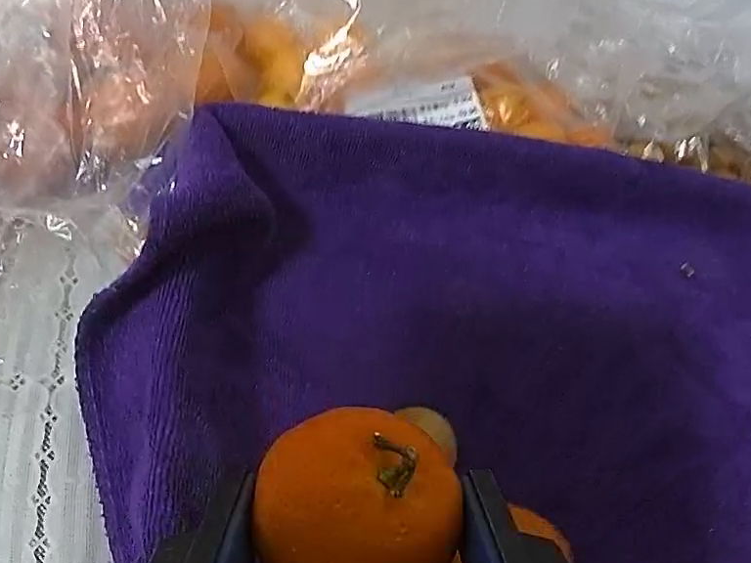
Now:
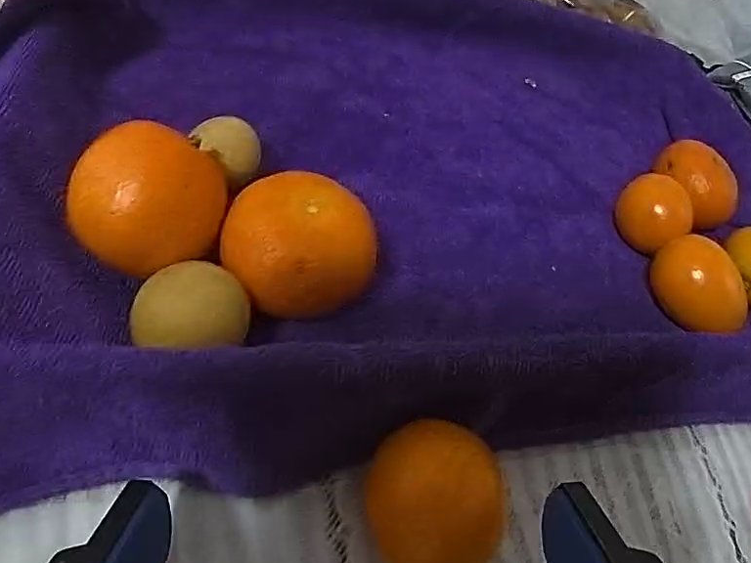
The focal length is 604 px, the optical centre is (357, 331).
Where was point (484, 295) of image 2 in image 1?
out of view
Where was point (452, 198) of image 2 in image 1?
[627, 462]
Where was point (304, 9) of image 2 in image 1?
[463, 193]
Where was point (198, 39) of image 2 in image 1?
[348, 235]
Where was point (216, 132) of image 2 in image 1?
[412, 440]
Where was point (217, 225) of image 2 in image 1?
out of view
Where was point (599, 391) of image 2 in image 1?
out of view
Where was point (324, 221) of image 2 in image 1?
out of view
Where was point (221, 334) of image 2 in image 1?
out of view
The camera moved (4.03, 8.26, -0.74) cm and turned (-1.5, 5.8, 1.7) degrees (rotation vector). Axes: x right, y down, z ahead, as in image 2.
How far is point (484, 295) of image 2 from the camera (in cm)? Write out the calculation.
Match in image 1: out of view, so can't triangulate
Depth by eye ≈ 18.2 cm
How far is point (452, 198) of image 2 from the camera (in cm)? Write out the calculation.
Match in image 1: (627, 462)
Lens distortion: too large to triangulate
Depth by eye ≈ 20.3 cm
